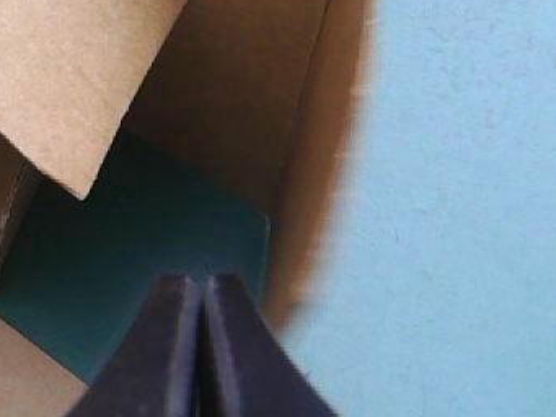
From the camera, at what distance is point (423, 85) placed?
38.6cm

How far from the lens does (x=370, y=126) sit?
0.372m

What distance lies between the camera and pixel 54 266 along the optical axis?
0.321m

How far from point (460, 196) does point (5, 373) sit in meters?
0.202

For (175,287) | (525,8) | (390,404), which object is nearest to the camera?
(175,287)

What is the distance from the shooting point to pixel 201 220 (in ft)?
1.118

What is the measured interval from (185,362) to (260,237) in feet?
0.815

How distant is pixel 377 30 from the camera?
395 mm

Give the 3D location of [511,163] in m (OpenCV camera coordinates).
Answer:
(0.103, -0.021, 0.374)

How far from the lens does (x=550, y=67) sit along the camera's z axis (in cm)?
40.2

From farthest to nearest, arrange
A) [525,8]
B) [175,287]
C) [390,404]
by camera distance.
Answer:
[525,8] → [390,404] → [175,287]

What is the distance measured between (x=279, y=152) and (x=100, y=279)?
0.089 m

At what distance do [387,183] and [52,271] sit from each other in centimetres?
14.8

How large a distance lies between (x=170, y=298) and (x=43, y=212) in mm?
237

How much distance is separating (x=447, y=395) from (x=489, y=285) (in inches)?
1.97

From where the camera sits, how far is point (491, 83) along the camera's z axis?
0.392 m

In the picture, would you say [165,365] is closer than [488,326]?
Yes

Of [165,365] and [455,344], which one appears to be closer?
[165,365]

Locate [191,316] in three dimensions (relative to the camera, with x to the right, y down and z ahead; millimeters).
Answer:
(-11, 14, 105)

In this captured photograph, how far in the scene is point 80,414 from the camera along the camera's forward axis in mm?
82

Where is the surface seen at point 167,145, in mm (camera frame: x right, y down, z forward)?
(-47, -27, 343)

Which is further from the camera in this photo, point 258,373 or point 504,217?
point 504,217

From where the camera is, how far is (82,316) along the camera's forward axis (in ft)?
1.030
